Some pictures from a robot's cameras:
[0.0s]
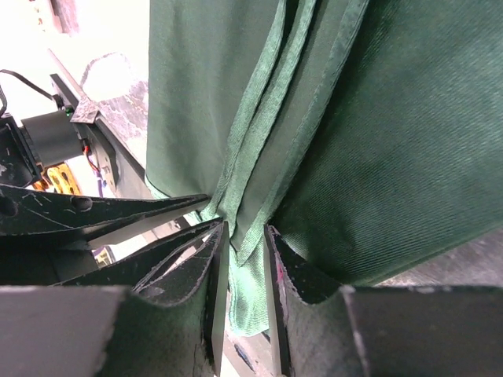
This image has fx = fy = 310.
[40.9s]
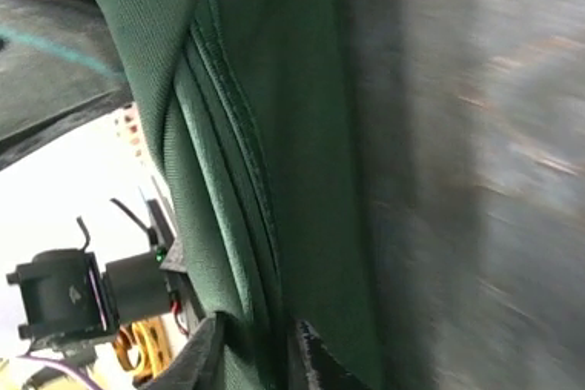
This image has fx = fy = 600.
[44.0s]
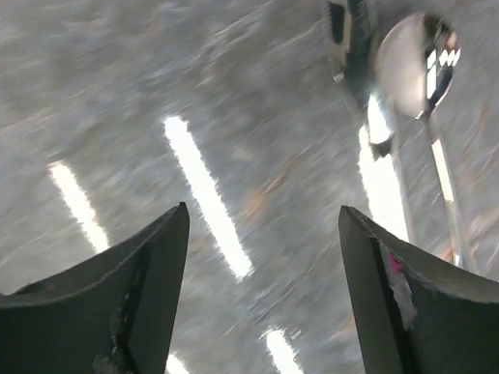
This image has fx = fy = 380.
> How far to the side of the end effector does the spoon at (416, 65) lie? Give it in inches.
right by 2.8 inches
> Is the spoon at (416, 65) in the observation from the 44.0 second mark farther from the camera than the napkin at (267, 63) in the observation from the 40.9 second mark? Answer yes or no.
yes
